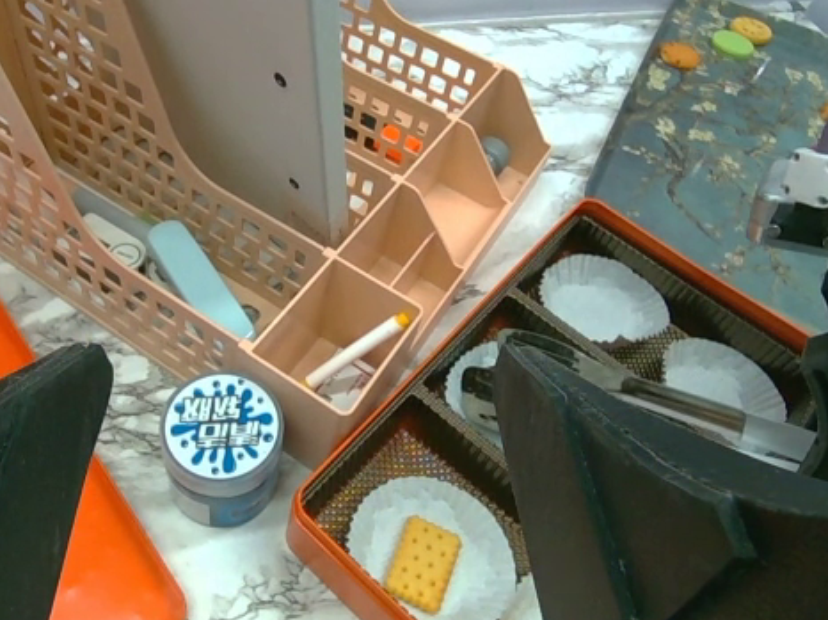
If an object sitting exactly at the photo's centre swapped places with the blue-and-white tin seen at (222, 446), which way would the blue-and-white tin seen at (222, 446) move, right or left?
right
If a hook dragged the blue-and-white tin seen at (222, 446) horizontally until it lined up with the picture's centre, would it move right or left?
right
